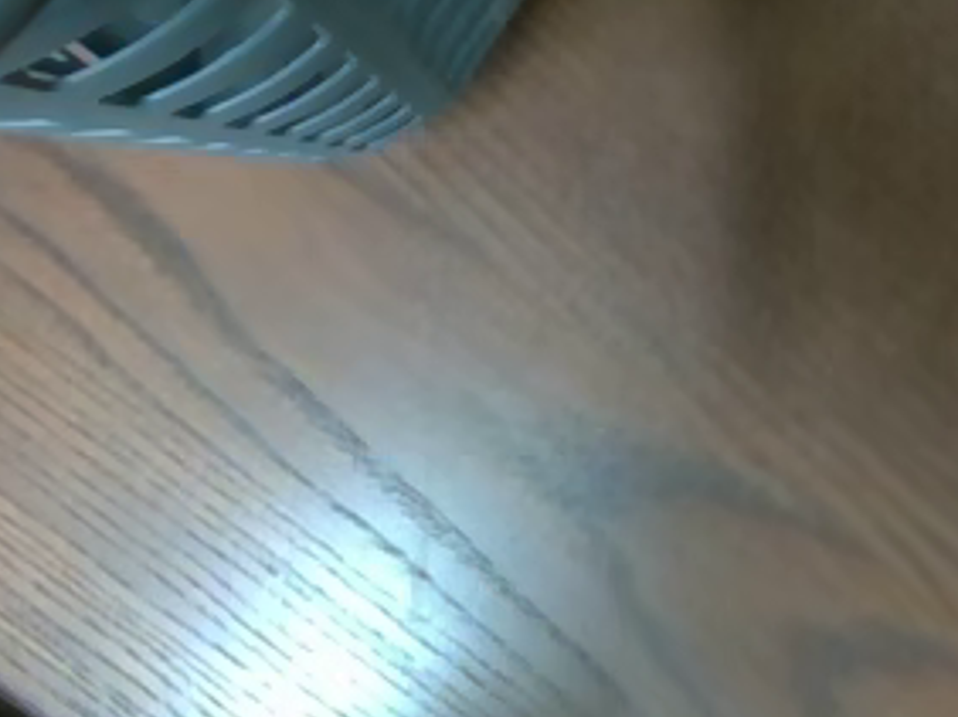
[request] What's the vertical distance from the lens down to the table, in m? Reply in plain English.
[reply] It's 0.329 m up.
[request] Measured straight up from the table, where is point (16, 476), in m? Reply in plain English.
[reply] It's 0.000 m up.
